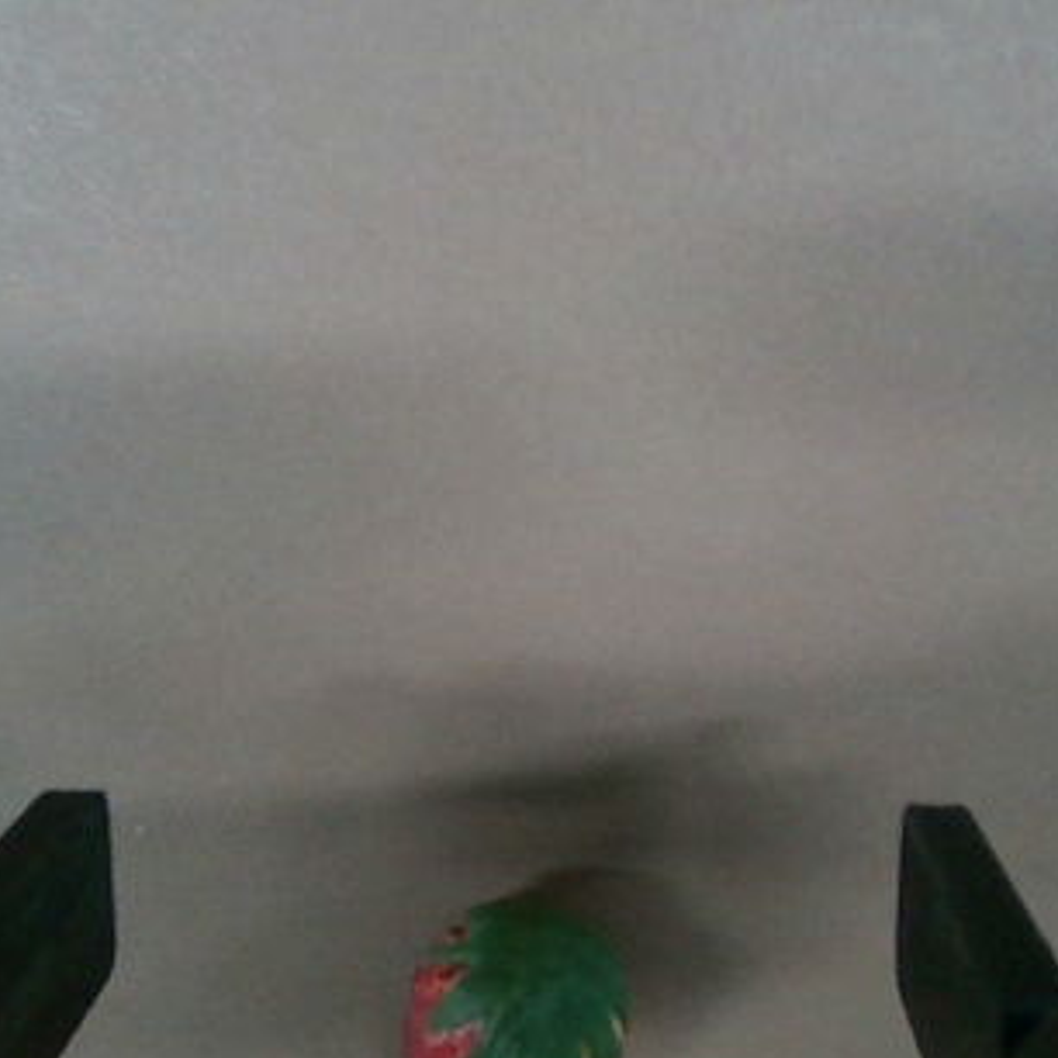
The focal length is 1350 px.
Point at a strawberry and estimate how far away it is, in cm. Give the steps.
Location: (516, 1028)
Edge pixels: (406, 1026), (624, 1026)
Size in pixels = 624 − 406 = 218 px
Physical size ≈ 2.9 cm
Depth = focal length × physical size ÷ size in pixels = 1350 × 2.9 ÷ 218 = 18.0 cm
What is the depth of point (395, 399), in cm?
18.5
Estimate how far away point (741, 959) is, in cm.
19.6
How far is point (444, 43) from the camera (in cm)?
17.9
